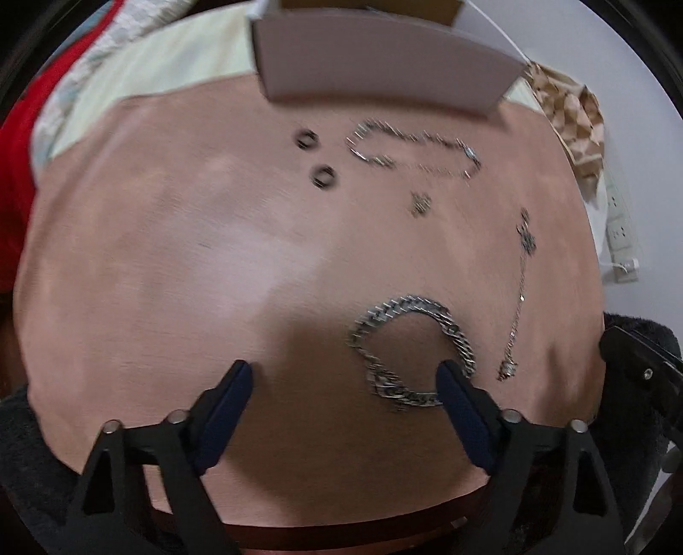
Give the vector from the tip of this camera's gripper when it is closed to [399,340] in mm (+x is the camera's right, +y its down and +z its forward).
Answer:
(29, -9, 1)

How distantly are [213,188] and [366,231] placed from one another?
3.60 inches

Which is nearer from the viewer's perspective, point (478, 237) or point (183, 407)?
point (183, 407)

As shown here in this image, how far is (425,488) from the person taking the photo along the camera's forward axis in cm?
12.3

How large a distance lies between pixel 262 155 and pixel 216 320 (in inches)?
3.83

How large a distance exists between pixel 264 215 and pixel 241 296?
44 millimetres

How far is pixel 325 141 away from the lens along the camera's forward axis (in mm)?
140

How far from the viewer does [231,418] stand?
3.36 inches

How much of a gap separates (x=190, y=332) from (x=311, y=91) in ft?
0.548

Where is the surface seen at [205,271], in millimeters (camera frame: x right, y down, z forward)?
(-73, -10, 125)

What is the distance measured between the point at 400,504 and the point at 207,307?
0.538 feet

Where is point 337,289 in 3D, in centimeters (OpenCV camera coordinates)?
(-0.3, 0.0, 13.1)

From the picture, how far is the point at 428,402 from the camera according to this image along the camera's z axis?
12.9 cm

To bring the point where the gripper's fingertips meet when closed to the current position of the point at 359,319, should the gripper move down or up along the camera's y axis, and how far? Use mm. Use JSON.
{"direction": "up", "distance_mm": 20}

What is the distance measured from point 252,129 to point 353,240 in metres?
0.098

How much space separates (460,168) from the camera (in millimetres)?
148

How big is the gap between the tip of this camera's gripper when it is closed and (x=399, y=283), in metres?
0.049

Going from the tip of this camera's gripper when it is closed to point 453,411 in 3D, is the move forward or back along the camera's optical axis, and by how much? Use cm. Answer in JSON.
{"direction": "back", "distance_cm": 3.9}

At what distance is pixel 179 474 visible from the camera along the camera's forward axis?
4.5cm

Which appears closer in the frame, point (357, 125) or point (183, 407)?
point (183, 407)

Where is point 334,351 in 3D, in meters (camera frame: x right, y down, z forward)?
(-0.004, 0.030, 0.128)

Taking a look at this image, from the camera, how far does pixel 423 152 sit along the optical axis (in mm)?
146

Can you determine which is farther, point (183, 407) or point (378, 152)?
point (378, 152)

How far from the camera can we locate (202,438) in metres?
0.062

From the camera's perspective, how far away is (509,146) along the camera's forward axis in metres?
0.158
